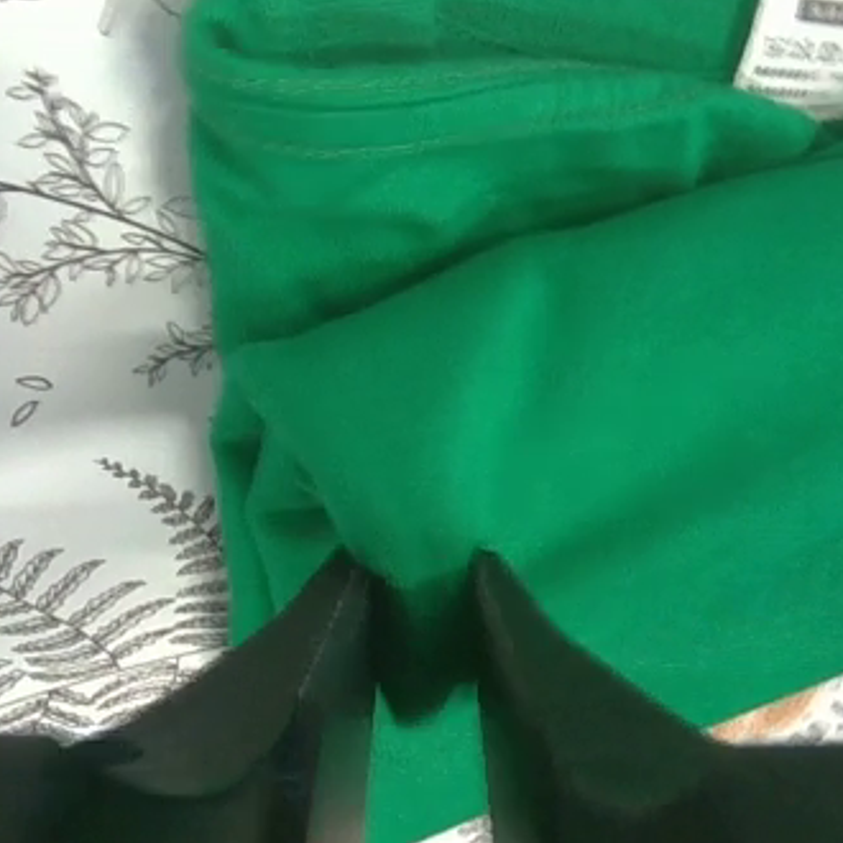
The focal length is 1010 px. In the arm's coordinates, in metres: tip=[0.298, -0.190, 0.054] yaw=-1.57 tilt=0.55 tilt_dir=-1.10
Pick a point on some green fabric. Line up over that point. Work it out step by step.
Green fabric: pixel (785, 387)
Spot straight below the gripper: (310, 425)
Error right in the image ≈ 0.064 m
Error up in the image ≈ 0.016 m
Image right, in the arm's axes = (cos(yaw), sin(yaw)) = (cos(-1.57), sin(-1.57)) = (0.001, -1.000)
Image up, in the arm's axes = (-sin(yaw), cos(yaw)) = (1.000, 0.001)
Move = error right × image right + error up × image up = 0.064 × (0.001, -1.000) + 0.016 × (1.000, 0.001) = (0.016, -0.064) m
Target = tip + move = (0.298, -0.190) + (0.016, -0.064) = (0.314, -0.254) m
Distance to move = √(0.016² + (-0.064)²) = 0.066 m
Already lined up (within 0.02 m)? 0.066 ≥ 0.02, so no
